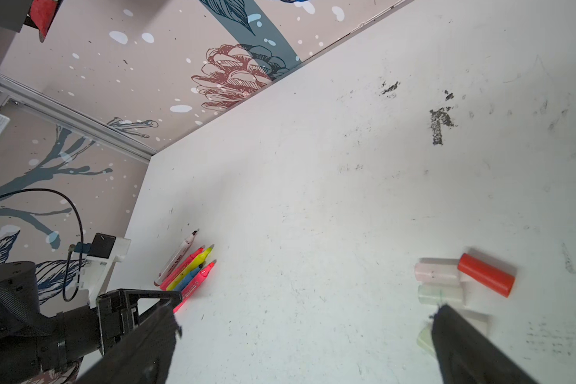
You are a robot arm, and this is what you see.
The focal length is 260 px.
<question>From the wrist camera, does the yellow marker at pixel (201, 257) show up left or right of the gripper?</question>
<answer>left</answer>
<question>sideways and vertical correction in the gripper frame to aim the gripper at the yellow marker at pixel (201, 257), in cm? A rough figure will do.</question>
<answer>18 cm to the left, 25 cm down</answer>
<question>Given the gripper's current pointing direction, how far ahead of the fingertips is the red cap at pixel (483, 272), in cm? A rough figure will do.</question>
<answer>9 cm</answer>
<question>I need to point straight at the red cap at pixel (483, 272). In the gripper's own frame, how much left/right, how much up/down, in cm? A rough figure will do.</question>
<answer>15 cm to the right, 8 cm down</answer>
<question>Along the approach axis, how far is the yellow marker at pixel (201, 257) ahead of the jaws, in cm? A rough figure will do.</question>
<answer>29 cm</answer>
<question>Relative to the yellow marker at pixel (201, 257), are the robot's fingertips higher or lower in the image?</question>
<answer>lower</answer>
